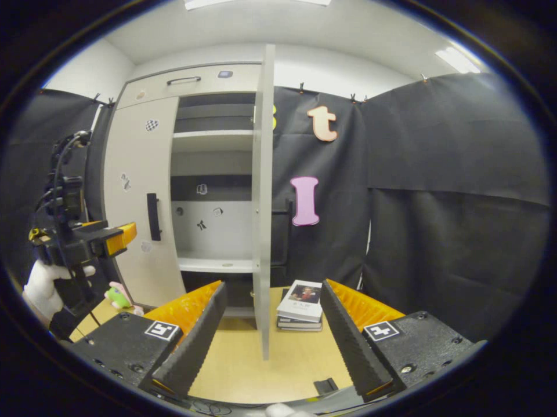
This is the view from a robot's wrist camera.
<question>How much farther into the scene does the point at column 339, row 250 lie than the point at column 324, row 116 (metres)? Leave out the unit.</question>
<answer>0.119</answer>
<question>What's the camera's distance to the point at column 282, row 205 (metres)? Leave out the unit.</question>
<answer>0.666</answer>
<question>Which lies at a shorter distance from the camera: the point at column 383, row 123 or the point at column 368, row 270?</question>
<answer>point at column 383, row 123</answer>
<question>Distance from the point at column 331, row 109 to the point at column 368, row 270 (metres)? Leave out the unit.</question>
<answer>0.866</answer>
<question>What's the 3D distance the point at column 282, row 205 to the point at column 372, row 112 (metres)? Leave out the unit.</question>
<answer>0.620</answer>
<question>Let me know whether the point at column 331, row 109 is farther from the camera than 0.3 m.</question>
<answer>Yes.</answer>
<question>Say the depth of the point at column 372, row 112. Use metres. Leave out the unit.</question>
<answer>0.633</answer>
